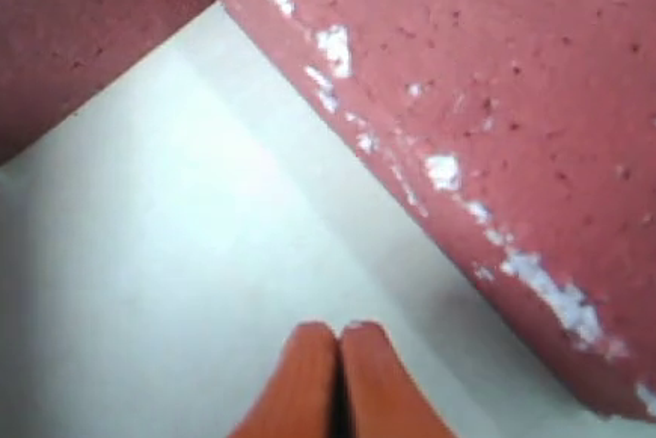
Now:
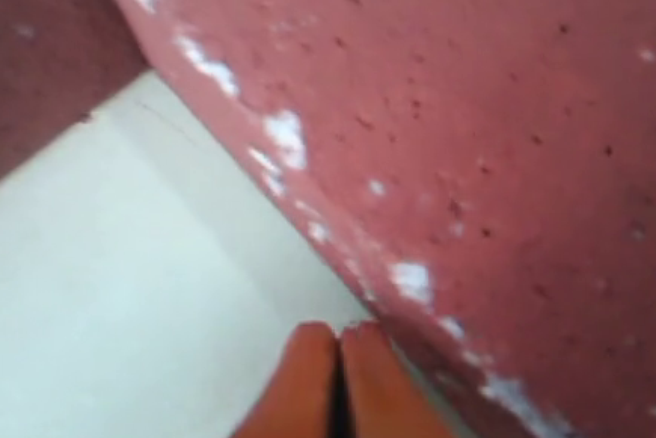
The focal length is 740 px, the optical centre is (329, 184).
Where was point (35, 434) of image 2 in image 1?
[272, 202]
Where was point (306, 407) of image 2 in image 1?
on the gripper
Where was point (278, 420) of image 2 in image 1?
on the gripper
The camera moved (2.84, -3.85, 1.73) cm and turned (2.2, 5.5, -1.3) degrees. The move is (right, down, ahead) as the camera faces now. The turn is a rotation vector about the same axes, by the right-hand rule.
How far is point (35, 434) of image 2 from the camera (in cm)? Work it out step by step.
Same point in image 1: (272, 202)
Lens distortion: small
With the camera's turn undone = (272, 202) rotated by (-2.2, -5.5, 1.3) degrees = (199, 229)
Parallax in y = 229 - 434 = -205 px
Pixels from centre = 229 - 184 = 45 px
Depth = (focal length * move down - pixels from centre * move ahead) / parallax = (740 * (-3.85) - 45 * 1.73) / (-205) = (-2849 - 77.85) / (-205) = -2926.85 / (-205) = 14.3 cm
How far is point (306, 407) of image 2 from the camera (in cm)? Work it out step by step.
Same point in image 1: it moves with the camera, so can't triangulate
Depth by eye: about 8.9 cm
